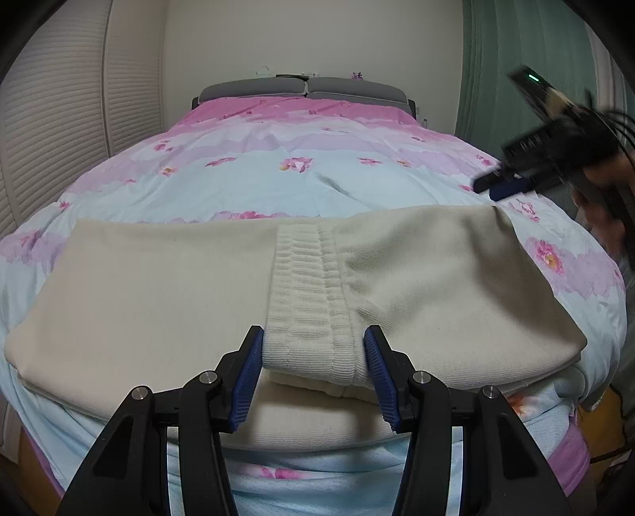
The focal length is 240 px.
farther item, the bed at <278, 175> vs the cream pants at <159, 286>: The bed.
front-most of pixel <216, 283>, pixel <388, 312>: Pixel <388, 312>.
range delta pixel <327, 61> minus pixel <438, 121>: -33.7 cm.
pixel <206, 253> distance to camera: 23.7 cm.
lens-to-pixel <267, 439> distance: 10.6 cm.
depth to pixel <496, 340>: 14.3 cm.
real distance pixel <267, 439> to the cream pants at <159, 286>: 17.0 cm.
